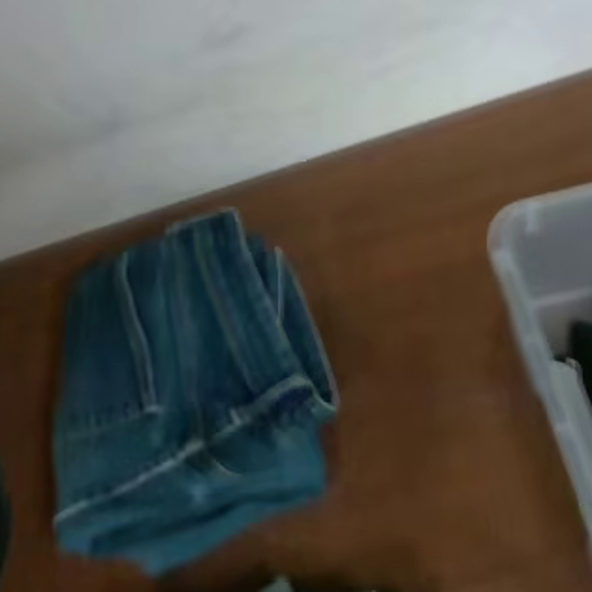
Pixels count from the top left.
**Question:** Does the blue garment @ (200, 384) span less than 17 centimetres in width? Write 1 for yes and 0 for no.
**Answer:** 0

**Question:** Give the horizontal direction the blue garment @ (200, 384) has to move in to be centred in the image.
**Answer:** right

